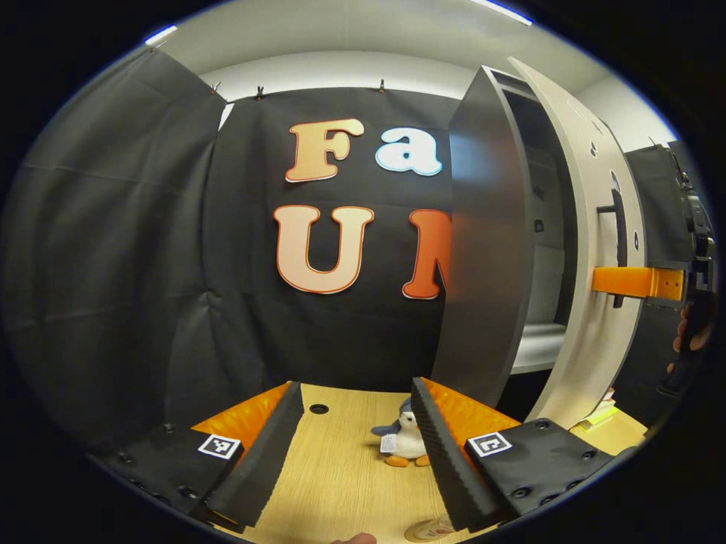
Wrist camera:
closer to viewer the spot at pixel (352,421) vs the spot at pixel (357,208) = spot at pixel (352,421)
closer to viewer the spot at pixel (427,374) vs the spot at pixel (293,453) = spot at pixel (293,453)
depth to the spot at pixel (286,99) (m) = 0.75
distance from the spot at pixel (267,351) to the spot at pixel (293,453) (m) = 0.48
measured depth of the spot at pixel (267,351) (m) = 0.80
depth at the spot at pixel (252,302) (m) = 0.79
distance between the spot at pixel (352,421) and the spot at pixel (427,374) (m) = 0.32
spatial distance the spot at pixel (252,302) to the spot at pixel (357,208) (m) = 0.51
